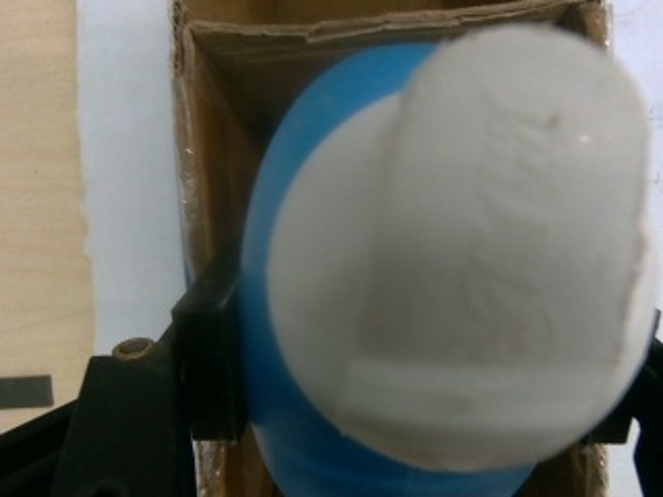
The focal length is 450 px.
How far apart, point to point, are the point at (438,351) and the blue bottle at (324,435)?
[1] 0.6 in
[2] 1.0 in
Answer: 2
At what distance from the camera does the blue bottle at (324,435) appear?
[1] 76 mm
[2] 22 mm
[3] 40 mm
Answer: 1
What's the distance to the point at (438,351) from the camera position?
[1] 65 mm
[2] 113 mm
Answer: 1
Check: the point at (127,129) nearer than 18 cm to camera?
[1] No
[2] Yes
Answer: 1
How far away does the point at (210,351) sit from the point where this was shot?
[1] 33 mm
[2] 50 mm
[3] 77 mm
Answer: 3
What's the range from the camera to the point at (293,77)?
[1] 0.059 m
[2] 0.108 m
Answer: 2
